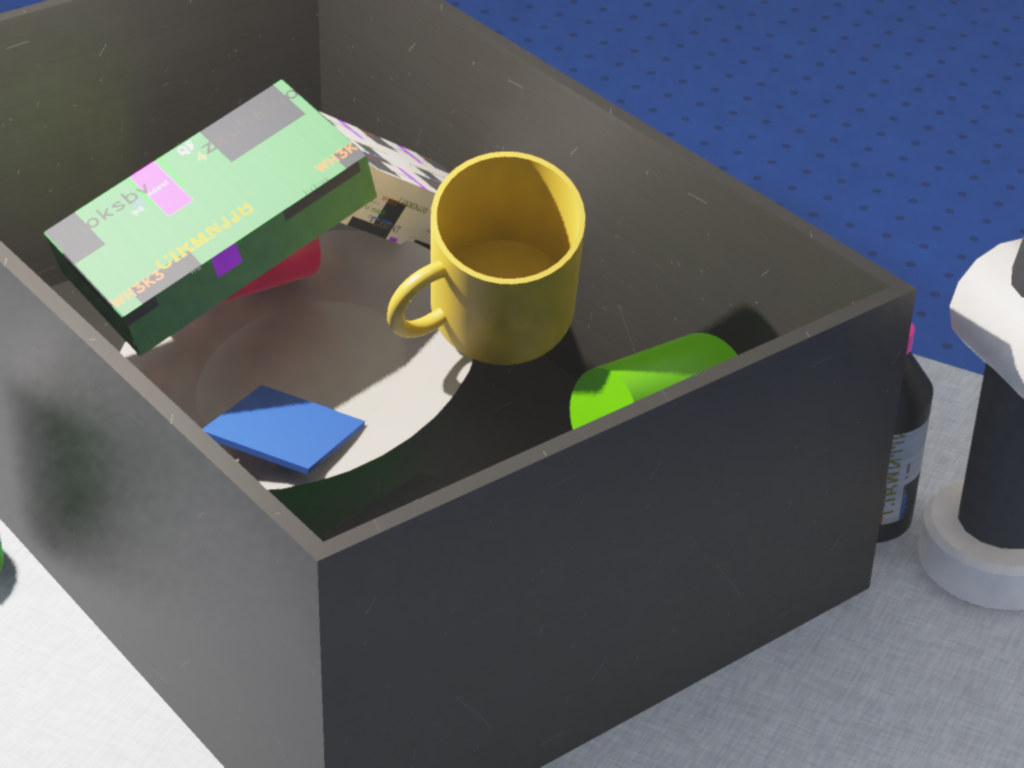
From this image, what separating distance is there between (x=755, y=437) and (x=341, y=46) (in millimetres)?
571

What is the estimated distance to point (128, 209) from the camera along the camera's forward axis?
4.210 feet

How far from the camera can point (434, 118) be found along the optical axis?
154.6cm

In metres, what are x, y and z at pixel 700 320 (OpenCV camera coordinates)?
(0.119, -0.040, 1.375)

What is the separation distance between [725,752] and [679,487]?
16.6cm

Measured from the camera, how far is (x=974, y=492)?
1320mm

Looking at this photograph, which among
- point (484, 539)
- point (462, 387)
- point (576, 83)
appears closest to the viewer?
point (484, 539)

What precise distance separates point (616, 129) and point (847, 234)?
151.7 cm

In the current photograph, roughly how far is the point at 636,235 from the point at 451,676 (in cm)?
38.5

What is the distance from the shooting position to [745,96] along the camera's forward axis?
3.15m

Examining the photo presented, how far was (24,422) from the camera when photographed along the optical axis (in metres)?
1.28

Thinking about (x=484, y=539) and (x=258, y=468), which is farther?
(x=258, y=468)

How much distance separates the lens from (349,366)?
4.429 feet

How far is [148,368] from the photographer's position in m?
1.37

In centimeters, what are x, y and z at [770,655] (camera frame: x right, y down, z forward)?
(15.3, 16.1, 129.5)

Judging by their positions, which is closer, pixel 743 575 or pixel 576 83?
pixel 743 575

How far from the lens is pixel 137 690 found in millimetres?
1257

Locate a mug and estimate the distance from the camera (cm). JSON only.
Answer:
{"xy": [501, 240], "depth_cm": 134.2}
